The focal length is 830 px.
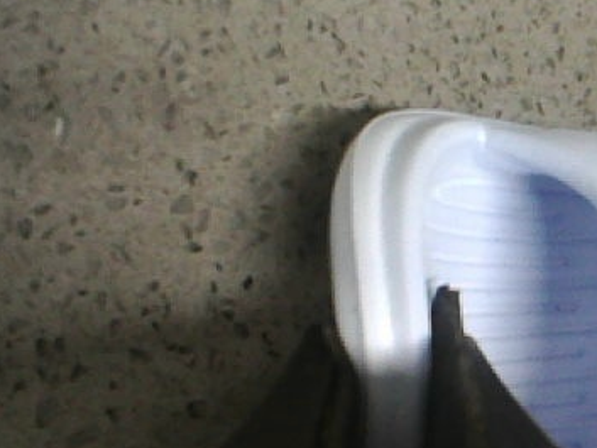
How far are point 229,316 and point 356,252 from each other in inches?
0.88

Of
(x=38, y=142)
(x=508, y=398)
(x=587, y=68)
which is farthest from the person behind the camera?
(x=587, y=68)

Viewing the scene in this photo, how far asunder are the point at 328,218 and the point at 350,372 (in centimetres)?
3.4

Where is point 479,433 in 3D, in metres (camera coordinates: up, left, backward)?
(-0.023, -0.019, -0.088)

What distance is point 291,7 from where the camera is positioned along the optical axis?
138mm

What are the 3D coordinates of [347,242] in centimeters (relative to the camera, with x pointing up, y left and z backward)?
(-0.3, -0.7, -12.2)

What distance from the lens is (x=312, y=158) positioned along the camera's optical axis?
13.7 centimetres

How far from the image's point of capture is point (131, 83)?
0.125m

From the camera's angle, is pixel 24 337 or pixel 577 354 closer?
pixel 24 337

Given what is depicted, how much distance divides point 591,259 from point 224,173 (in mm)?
72

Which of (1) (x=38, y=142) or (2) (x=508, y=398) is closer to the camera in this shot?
(2) (x=508, y=398)

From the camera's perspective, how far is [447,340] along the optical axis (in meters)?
0.113

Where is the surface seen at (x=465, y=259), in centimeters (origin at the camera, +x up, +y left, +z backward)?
(-0.7, -3.0, -14.9)

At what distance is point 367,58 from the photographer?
0.472 feet

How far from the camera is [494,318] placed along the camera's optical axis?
0.152m

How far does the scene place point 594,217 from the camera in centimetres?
14.9

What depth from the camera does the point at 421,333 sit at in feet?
0.381

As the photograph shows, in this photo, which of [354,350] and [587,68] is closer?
[354,350]

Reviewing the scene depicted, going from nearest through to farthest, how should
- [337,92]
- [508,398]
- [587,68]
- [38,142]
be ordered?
[508,398]
[38,142]
[337,92]
[587,68]

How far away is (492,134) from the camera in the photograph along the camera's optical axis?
0.144 meters

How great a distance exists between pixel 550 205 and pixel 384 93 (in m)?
0.038

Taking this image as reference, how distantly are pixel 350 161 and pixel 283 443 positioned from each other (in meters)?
0.056
